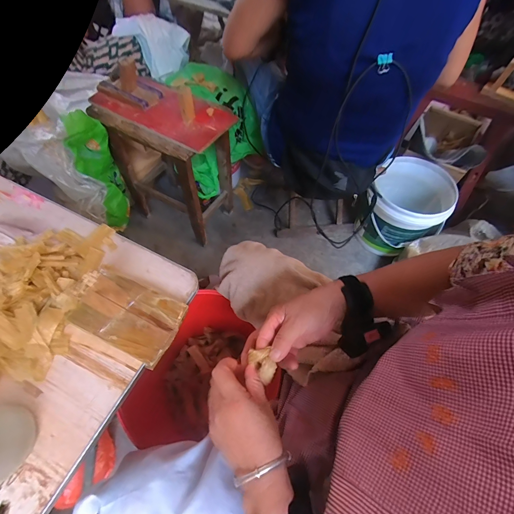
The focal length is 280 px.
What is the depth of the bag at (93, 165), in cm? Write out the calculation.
Edge pixels: (71, 111), (124, 229)
Physical span ≈ 36.5 cm
Span in pixels = √((124 - 71)² + (229 - 111)²) = 129 px
Depth = focal length · physical span / span in pixels = 280 · 36.5 / 129 = 79.2 cm
